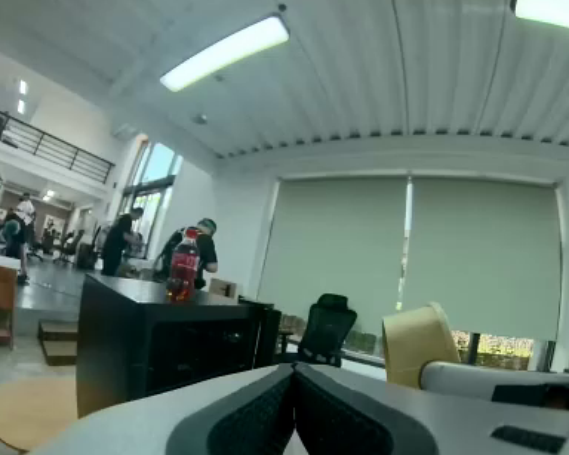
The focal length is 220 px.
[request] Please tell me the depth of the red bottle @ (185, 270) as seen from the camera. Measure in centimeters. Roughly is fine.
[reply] Estimated at 47 cm.
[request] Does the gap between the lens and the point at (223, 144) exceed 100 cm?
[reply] yes
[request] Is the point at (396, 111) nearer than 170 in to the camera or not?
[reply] yes
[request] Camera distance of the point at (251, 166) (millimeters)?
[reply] Roughly 3288 mm from the viewpoint.
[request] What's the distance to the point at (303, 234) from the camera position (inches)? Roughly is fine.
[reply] Depth: 111 in.
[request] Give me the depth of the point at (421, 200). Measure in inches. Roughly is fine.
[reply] Around 91 in.
